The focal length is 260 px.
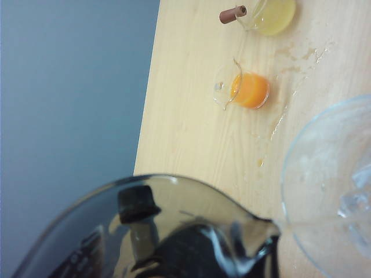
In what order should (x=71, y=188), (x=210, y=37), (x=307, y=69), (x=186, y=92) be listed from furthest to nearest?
(x=71, y=188), (x=186, y=92), (x=210, y=37), (x=307, y=69)

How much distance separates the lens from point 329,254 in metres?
0.279

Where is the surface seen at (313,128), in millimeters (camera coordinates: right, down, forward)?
(145, -14, 313)

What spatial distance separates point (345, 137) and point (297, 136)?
5.7 cm

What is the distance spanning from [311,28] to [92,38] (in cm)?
49.9

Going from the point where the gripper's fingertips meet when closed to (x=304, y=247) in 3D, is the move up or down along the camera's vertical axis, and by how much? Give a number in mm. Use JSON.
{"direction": "down", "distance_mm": 86}

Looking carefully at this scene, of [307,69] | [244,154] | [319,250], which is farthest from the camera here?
[244,154]

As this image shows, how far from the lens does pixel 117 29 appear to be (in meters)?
0.661

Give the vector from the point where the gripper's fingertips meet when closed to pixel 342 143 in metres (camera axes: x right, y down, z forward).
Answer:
(0.172, -0.033, 0.188)

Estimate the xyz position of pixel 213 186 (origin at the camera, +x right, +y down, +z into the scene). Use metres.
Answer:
(0.038, 0.079, 0.443)

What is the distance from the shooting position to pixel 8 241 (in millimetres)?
596

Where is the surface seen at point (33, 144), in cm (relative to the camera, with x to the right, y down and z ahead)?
(-35.2, 1.1, 59.2)

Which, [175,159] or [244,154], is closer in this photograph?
[244,154]

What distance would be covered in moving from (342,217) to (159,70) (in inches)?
21.13

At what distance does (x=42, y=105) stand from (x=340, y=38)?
0.581m

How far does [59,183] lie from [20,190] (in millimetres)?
79

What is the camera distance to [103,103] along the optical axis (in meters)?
0.663

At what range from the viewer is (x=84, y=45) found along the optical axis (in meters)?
0.624

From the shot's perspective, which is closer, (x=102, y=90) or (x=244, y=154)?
(x=244, y=154)

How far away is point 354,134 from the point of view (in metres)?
0.274

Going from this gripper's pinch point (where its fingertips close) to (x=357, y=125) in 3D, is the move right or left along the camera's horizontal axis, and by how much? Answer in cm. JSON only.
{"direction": "right", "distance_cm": 18.1}

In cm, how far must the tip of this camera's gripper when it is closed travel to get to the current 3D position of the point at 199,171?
39.1

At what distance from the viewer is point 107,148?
68.3 centimetres

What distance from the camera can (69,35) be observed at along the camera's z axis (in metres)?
0.604

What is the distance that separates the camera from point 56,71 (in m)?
0.599

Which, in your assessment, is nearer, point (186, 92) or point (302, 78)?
point (302, 78)

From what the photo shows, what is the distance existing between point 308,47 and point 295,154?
0.136 metres
